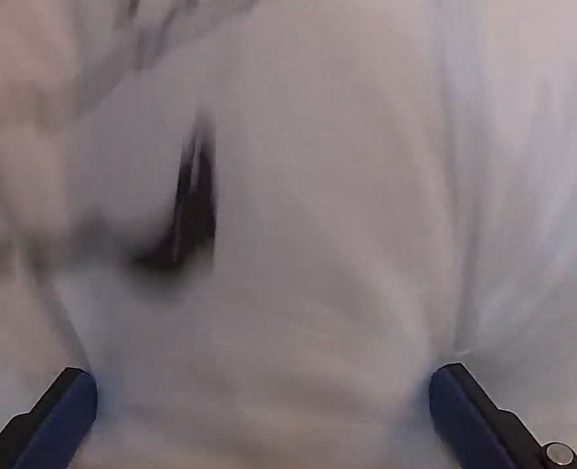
So how far away from us is the spot at x=198, y=129 in this picture? Answer: 10.0 centimetres.
So how far away from us is the spot at x=325, y=421 in this picture? Answer: 10.7 centimetres.
So how far away from us is the spot at x=229, y=459 in this picture? Answer: 10.5 centimetres.
So how far away from us is the spot at x=47, y=252 in this picture? Answer: 9.9 centimetres.
So how far away from us is the spot at x=438, y=300 in this picture? Answer: 10.6 centimetres.
So how far away from us is the spot at x=374, y=188 in this picture? Answer: 10.3 centimetres.
how far is the spot at x=325, y=421 from the spot at x=374, y=188 in real life Answer: 6.7 centimetres.
